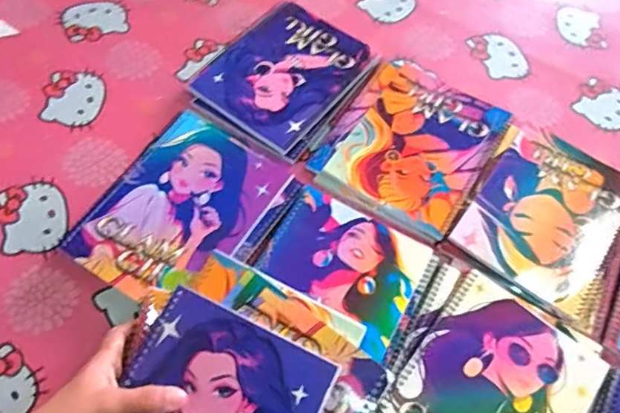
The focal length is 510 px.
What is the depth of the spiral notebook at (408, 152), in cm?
58.8
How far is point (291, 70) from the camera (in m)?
0.619
